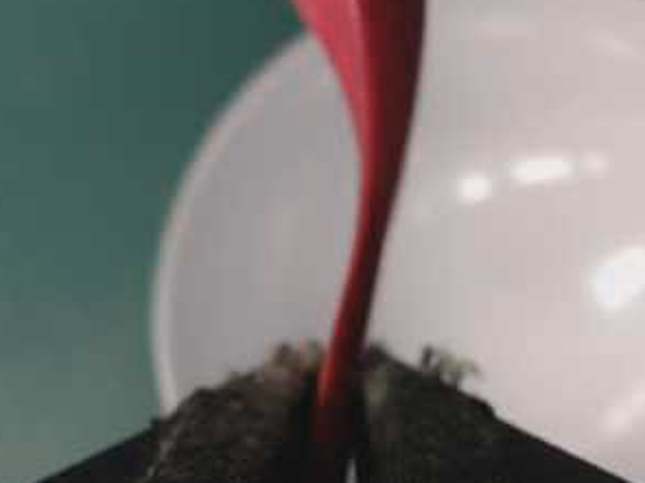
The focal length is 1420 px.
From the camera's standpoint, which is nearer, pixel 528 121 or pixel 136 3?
pixel 528 121

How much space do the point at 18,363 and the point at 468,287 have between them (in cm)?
13.9

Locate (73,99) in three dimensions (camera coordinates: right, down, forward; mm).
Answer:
(-75, -43, 434)

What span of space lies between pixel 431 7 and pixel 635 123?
0.184 ft

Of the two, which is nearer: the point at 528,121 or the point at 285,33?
the point at 528,121

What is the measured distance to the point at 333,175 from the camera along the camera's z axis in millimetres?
359

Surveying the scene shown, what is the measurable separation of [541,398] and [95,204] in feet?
0.489

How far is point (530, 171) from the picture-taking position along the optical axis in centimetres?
36.0

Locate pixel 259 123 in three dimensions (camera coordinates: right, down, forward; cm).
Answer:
(-1.5, -2.8, 34.3)

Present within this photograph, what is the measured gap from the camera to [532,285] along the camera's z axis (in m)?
0.358

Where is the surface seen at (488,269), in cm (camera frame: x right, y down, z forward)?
(4.2, 0.7, 36.2)

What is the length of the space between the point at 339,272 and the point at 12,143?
0.419 ft

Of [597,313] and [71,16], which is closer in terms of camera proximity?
[597,313]

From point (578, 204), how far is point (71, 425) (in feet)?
0.516

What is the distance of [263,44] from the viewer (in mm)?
416

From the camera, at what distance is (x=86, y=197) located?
16.65 inches

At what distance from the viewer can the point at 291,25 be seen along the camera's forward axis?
41.4cm

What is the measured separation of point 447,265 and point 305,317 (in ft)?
0.129

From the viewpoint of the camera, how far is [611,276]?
1.151 feet

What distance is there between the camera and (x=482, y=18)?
338 mm

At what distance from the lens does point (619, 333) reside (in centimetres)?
34.7
